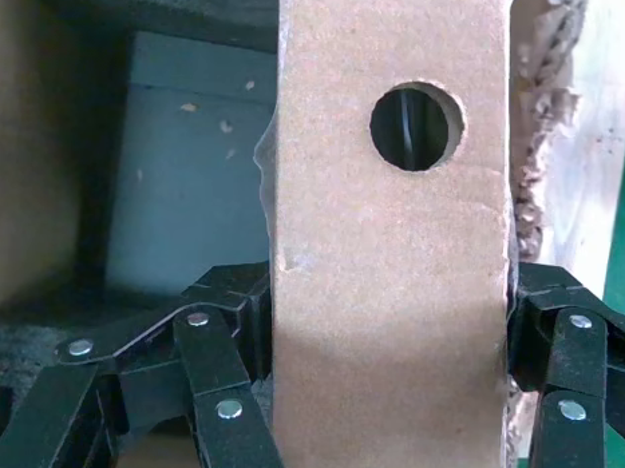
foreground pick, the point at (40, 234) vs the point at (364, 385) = The point at (364, 385).
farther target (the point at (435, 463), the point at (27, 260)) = The point at (27, 260).
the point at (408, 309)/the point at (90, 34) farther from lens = The point at (90, 34).
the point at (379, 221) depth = 12 cm.
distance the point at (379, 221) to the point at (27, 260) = 37 cm.
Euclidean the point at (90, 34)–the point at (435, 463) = 43 cm.
